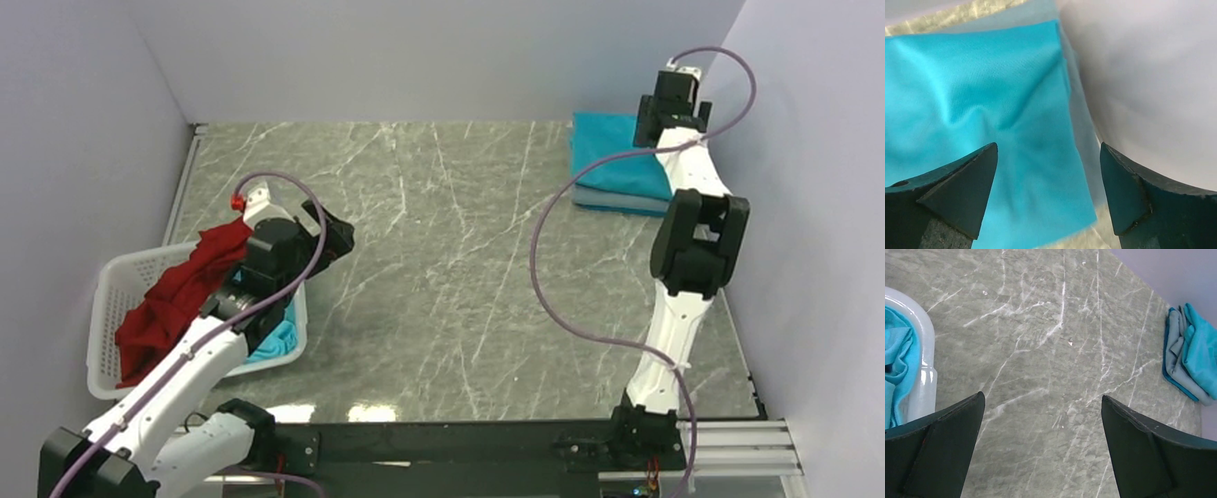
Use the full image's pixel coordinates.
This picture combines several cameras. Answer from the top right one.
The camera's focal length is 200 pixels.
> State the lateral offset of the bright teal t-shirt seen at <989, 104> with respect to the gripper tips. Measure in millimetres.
50 millimetres to the left, roughly.
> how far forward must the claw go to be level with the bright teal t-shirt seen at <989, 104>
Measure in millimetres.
39 millimetres forward.
